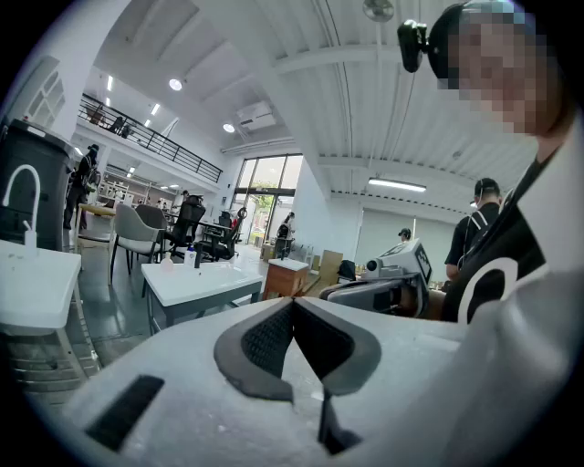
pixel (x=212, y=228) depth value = 9 feet
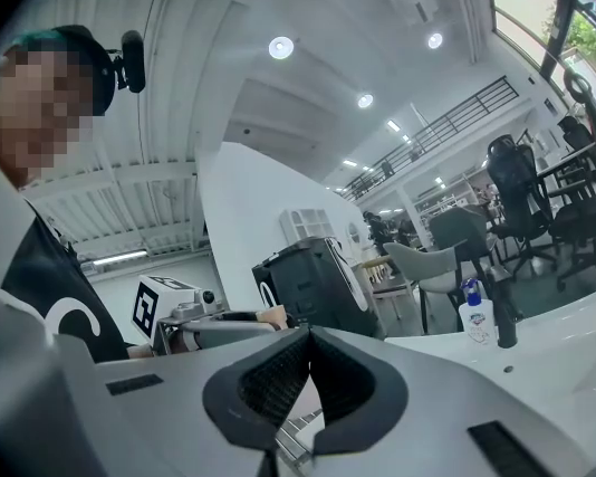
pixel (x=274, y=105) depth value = 14 feet
